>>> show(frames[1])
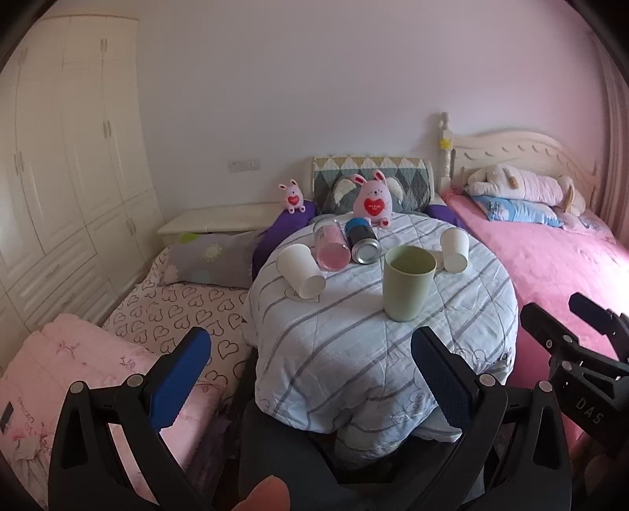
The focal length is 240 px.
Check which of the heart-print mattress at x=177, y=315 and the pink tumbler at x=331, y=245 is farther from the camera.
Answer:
the heart-print mattress
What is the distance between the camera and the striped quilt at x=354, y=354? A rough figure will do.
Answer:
0.32 meters
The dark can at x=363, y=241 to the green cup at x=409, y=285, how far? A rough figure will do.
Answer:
0.19 meters
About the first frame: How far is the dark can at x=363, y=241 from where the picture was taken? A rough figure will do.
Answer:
0.48 meters
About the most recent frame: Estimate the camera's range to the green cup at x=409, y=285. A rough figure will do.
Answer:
0.31 meters
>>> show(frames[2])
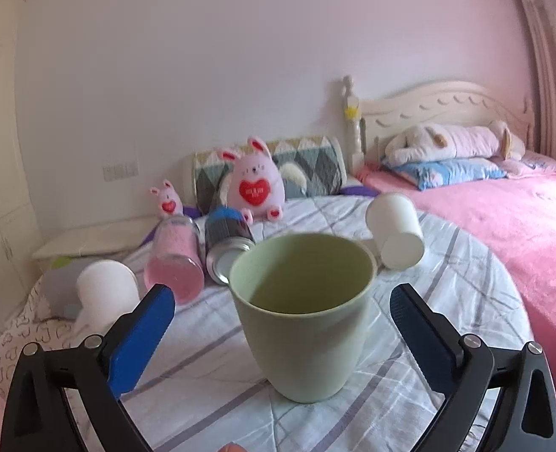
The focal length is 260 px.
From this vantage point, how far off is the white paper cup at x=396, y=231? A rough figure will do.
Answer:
0.27 meters
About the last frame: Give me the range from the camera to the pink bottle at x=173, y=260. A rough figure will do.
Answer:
0.26 meters
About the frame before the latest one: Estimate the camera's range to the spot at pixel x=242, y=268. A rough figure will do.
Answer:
1.16 meters
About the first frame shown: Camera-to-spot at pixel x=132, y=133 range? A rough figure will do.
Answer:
1.42 meters
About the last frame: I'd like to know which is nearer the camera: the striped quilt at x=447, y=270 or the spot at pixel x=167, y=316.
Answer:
the spot at pixel x=167, y=316
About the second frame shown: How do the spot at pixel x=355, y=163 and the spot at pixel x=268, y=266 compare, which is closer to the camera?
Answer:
the spot at pixel x=268, y=266
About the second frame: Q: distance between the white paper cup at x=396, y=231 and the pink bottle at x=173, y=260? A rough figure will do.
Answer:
0.24 meters
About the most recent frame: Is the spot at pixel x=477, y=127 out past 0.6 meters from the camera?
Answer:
yes
